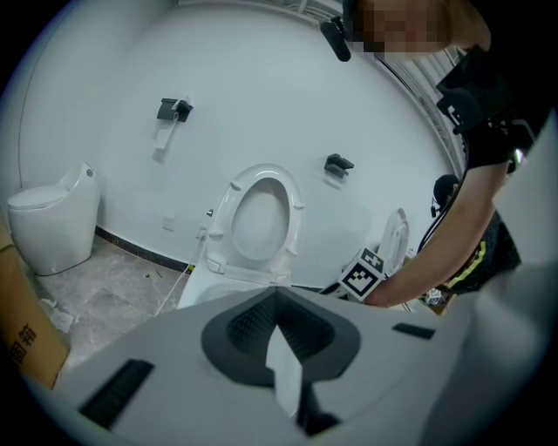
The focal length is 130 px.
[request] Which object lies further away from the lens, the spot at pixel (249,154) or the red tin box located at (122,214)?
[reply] I can't see the red tin box here.
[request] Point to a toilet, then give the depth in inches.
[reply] (257,218), 21 inches
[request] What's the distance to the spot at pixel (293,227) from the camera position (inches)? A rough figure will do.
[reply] 20 inches, roughly.
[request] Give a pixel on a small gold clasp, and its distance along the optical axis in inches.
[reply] I can't find the small gold clasp in this picture.
